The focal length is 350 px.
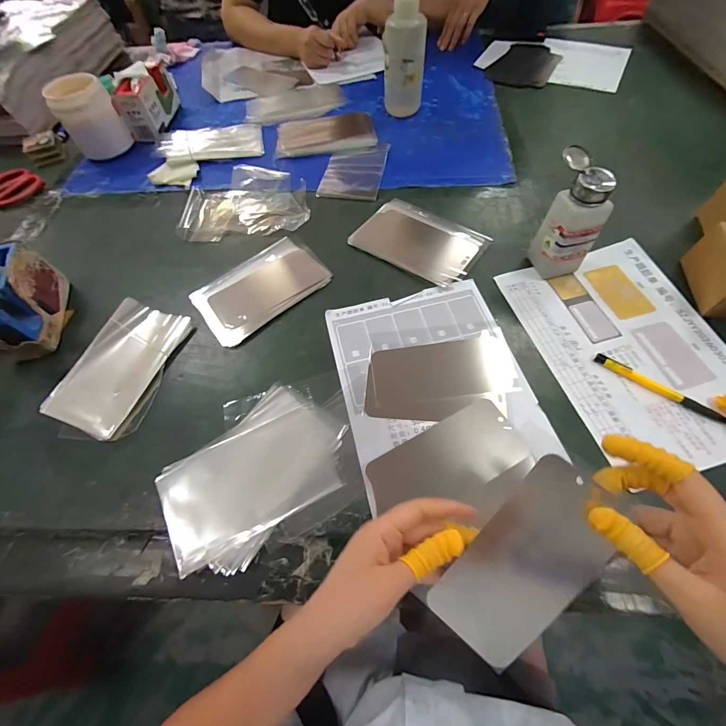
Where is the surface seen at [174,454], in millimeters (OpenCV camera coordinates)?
(-205, 100, 380)

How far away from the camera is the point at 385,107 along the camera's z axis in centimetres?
69.0

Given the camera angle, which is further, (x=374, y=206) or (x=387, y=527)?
(x=374, y=206)

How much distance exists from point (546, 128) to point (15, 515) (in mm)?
971

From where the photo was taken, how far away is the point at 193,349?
447 mm

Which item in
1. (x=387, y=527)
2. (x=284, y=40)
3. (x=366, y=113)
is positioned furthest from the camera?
(x=284, y=40)

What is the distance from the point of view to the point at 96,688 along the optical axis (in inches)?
34.42

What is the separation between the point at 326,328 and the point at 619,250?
1.379ft

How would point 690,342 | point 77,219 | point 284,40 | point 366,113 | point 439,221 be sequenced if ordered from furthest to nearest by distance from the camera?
point 284,40, point 366,113, point 77,219, point 439,221, point 690,342

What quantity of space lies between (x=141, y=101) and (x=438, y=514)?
834 millimetres

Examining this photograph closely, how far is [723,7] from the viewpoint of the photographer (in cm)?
66.3

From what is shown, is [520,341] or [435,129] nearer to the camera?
[520,341]

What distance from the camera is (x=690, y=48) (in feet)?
2.420

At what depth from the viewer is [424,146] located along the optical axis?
0.634 m

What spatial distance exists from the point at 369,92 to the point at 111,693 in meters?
1.559

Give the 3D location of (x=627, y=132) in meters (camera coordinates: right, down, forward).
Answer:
(0.475, -0.415, 0.628)

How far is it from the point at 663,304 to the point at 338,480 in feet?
1.510

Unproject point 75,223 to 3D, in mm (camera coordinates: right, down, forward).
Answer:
(-487, -236, 590)

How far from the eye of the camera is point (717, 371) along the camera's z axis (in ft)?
1.303

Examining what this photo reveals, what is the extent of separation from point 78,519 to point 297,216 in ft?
1.572

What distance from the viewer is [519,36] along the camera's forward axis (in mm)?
855

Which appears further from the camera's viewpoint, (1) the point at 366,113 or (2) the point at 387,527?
(1) the point at 366,113

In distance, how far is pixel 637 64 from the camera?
735mm
